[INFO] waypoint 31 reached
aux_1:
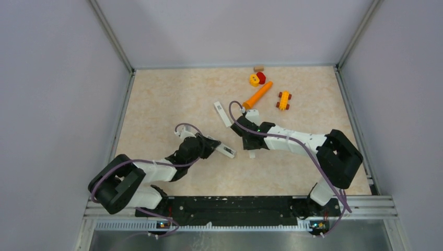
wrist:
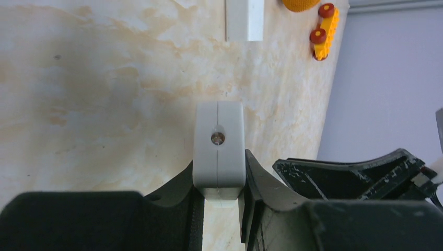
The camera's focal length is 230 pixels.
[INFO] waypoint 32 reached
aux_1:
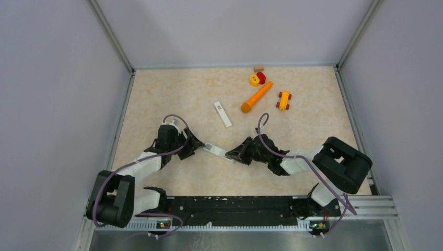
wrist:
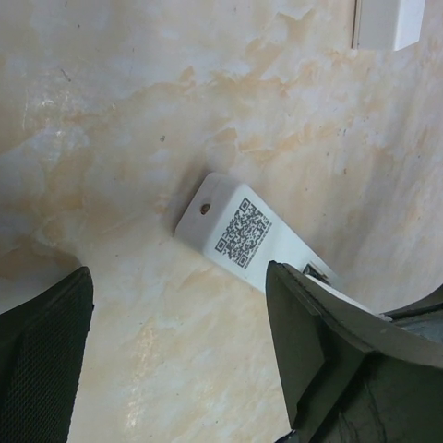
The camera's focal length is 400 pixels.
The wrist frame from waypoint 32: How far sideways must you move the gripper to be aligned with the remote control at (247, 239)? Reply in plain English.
Roughly 28 millimeters to the right for the remote control at (247, 239).
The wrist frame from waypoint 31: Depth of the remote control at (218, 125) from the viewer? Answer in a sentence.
It's about 97 millimeters away.
